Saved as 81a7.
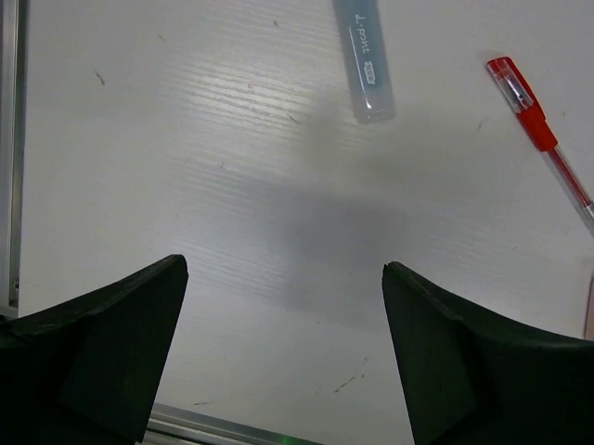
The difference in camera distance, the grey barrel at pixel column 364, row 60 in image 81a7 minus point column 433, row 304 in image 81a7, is 0.13 metres.
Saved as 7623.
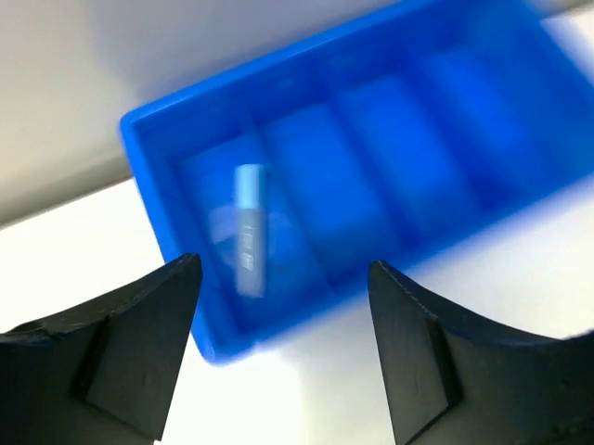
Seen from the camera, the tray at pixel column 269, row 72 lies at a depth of 0.30 metres.
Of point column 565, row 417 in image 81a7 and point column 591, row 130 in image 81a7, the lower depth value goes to point column 565, row 417 in image 81a7.
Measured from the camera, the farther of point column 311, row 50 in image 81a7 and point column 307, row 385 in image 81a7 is point column 307, row 385 in image 81a7.
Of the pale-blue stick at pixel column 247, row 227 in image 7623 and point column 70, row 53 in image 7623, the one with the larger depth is the pale-blue stick at pixel column 247, row 227 in image 7623.
